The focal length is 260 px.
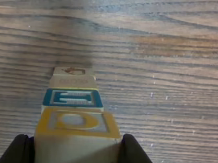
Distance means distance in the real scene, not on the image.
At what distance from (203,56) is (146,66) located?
0.152 feet

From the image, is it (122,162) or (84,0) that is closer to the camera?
(122,162)

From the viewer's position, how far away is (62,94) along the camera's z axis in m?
0.140

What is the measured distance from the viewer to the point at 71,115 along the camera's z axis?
10.0cm

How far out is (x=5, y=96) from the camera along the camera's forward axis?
208 millimetres

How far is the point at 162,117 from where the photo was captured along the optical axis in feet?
0.758

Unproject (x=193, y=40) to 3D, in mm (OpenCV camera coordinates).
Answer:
(66, -33, 218)

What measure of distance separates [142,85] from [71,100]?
0.102 meters

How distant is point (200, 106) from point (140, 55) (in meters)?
0.067

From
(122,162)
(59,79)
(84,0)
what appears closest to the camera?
(122,162)

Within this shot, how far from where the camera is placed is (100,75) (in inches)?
8.47

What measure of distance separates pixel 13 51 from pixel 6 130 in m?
0.069

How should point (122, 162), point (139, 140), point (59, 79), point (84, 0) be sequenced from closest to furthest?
point (122, 162), point (59, 79), point (84, 0), point (139, 140)

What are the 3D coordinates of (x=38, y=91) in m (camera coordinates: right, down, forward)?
(-0.058, 0.009, 0.211)

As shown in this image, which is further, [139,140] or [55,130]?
[139,140]

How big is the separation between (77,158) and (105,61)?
0.440ft

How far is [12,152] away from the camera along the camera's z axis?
0.250 ft

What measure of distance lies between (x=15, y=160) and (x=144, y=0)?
0.548 feet

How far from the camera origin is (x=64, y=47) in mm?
205

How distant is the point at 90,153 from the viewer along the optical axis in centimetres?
8.6

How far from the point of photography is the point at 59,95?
0.138 meters

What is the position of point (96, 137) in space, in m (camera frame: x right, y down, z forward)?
(-0.004, 0.018, 0.086)
